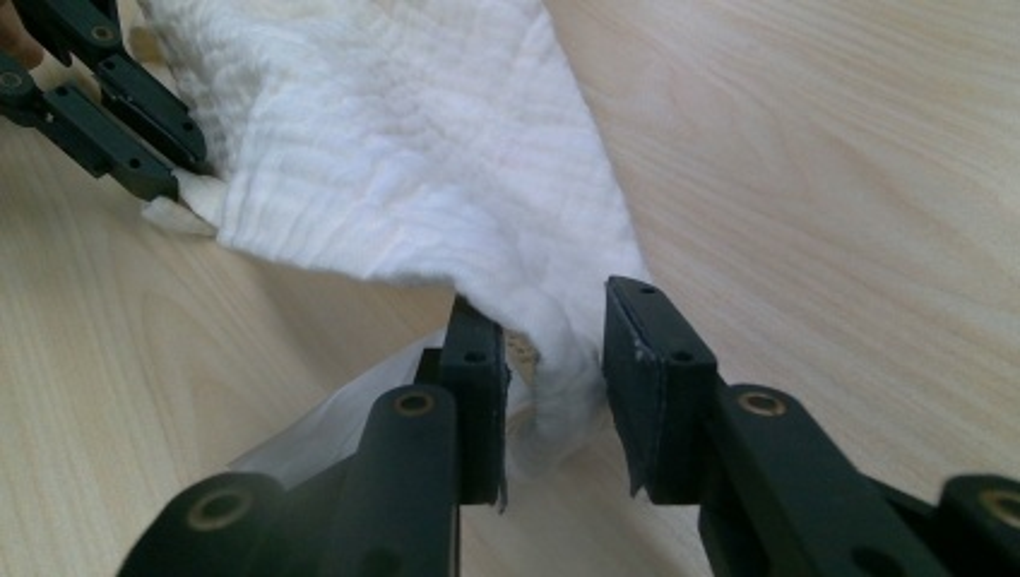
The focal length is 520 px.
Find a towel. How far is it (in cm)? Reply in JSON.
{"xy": [390, 114], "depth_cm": 17.5}
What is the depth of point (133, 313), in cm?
16.8
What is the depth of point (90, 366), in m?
0.161
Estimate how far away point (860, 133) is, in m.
0.157
